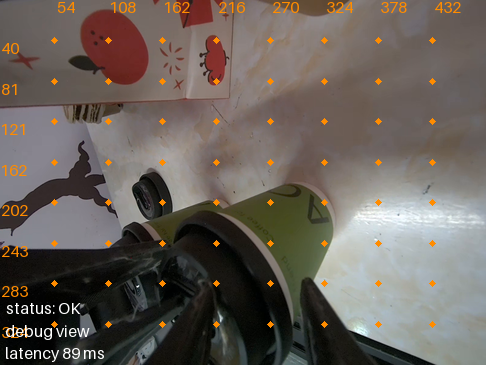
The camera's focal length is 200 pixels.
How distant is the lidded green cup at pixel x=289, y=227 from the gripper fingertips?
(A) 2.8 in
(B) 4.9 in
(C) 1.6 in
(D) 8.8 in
C

